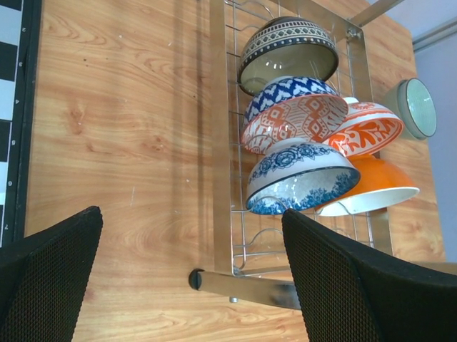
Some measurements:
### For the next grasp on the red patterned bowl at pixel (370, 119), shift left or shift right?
Right

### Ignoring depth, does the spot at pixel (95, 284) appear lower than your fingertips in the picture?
Yes

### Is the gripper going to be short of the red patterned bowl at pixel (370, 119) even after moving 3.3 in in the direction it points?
Yes

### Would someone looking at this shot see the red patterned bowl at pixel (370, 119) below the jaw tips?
No

